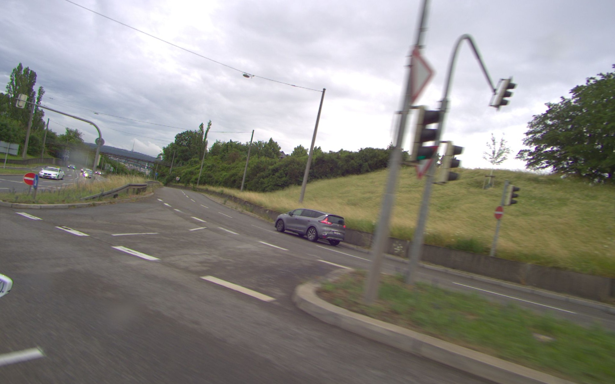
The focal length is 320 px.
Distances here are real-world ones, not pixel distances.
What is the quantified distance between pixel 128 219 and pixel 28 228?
4.27 meters

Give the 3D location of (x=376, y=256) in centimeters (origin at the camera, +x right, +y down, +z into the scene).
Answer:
(104, 82, 483)

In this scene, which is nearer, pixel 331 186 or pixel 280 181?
pixel 331 186

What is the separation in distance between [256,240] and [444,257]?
8.68 meters

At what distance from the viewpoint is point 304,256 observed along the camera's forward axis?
9.47 meters

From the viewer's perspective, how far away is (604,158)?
950 inches

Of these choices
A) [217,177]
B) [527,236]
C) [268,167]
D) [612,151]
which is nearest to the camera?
[527,236]

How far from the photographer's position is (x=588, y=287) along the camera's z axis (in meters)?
11.1

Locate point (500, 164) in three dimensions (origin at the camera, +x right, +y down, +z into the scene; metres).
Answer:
(14.93, -2.66, 24.60)

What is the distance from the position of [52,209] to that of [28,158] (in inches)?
3111

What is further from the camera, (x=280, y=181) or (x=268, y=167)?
(x=268, y=167)

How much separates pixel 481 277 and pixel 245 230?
10.1 meters

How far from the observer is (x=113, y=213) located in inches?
525

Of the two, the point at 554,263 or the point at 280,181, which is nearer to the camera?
the point at 554,263

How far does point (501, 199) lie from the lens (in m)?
20.5

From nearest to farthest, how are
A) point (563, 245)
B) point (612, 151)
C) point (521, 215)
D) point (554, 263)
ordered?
point (554, 263) < point (563, 245) < point (521, 215) < point (612, 151)

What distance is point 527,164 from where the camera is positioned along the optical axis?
31.4m

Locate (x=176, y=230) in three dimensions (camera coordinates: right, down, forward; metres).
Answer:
(-4.59, 1.00, 10.95)

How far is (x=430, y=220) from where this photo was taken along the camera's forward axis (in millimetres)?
19172

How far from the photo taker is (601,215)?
16722 millimetres

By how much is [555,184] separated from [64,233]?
29578mm

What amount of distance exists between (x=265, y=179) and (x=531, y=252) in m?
39.4

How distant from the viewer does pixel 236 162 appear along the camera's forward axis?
78469 millimetres
